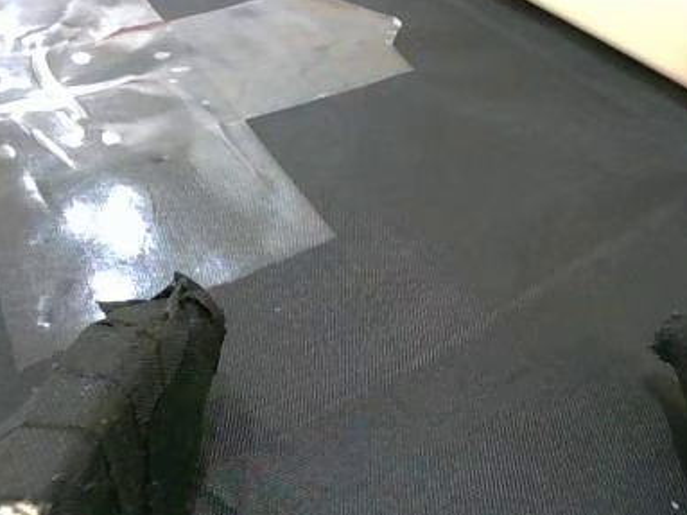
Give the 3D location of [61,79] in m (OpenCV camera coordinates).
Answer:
(-0.078, -0.049, 0.209)

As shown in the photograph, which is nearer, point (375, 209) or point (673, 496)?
point (673, 496)

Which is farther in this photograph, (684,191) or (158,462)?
(684,191)

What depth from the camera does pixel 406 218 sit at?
161 millimetres

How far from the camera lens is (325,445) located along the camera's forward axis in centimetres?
11.6

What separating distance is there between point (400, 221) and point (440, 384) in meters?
0.046

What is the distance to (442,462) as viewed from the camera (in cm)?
11.3

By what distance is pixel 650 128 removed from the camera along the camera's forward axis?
0.188 meters

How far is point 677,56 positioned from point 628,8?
0.83 inches

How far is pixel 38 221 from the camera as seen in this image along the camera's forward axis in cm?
16.3

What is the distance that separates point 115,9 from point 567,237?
16.9 cm

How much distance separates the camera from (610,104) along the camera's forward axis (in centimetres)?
19.6

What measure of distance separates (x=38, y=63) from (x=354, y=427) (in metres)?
0.157

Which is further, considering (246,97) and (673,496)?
(246,97)

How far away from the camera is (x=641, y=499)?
4.14 inches

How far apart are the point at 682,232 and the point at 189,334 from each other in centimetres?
11.6

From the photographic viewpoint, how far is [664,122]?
189 millimetres

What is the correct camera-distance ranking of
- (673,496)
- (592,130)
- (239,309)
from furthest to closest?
1. (592,130)
2. (239,309)
3. (673,496)

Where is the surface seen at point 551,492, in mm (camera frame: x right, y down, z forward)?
(31, 35, 107)

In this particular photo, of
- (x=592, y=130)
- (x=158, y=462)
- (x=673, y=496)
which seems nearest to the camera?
(x=158, y=462)

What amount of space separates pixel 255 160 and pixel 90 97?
0.182 feet

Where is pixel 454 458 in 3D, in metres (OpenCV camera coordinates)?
(0.017, 0.032, 0.113)

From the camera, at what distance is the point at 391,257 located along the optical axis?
0.497 feet
